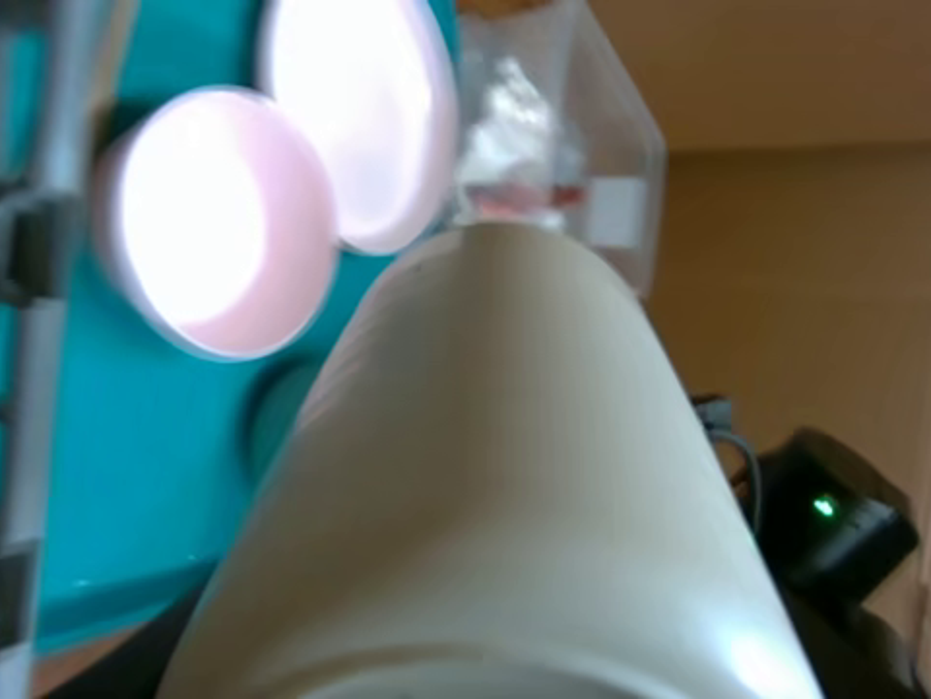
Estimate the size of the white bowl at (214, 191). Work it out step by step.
Real size ~ 11.8 cm
Opposite edges: (144, 123), (300, 331)
Apparent size = sqrt((300 - 144)**2 + (331 - 123)**2) = 260 px
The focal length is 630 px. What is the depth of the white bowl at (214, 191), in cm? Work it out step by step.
Depth = focal length * real size / apparent size = 630 * 11.8 / 260 = 28.6 cm
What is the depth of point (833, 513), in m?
0.293
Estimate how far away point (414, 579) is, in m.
0.061
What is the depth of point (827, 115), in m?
0.784
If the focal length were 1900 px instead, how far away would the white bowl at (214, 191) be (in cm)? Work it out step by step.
Depth = focal length * real size / apparent size = 1900 * 11.8 / 260 = 86.2 cm
